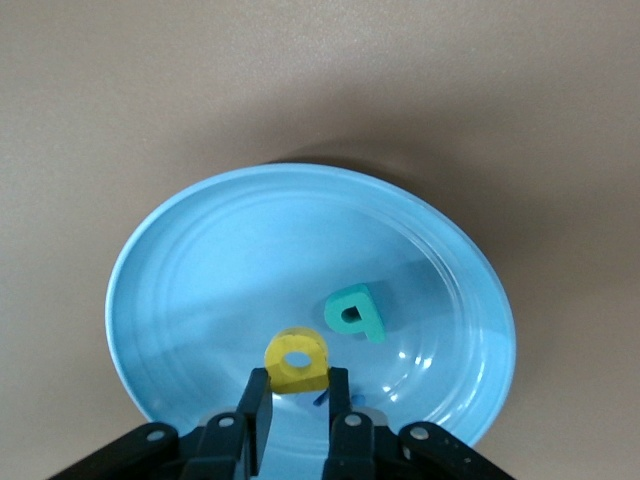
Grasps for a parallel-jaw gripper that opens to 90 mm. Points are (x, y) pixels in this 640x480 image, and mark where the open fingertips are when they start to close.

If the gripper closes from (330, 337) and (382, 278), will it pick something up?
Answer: Yes

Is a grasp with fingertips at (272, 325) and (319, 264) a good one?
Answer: No

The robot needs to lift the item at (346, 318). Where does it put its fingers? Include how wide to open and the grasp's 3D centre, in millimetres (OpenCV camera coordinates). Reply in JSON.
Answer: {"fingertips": [[309, 333], [402, 292]], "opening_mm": 53, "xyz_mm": [16, 35, 195]}

